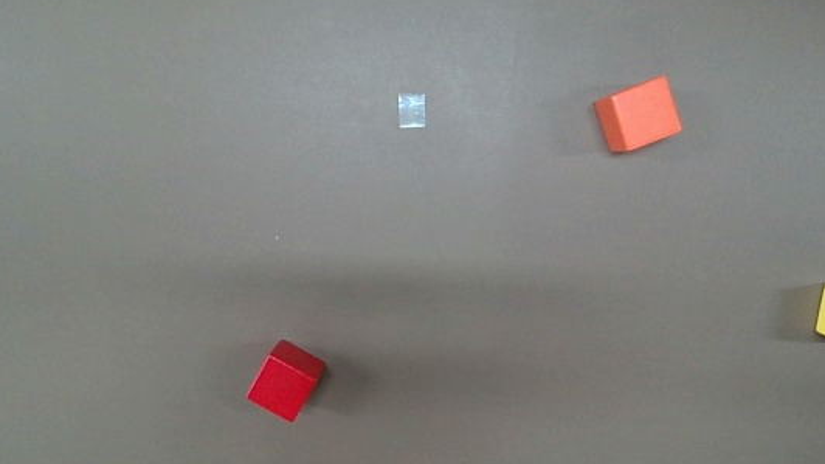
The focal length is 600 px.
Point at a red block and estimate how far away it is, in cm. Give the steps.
Location: (287, 379)
Edge pixels: (269, 410), (302, 351)
Apparent size = √((302 − 269)² + (410 − 351)²) = 68 px
True size ≈ 6.1 cm
Distance = focal length × true size / apparent size = 600 × 6.1 / 68 = 53.8 cm
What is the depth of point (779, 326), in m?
0.57
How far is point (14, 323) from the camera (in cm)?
57.0
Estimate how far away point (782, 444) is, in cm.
59.5
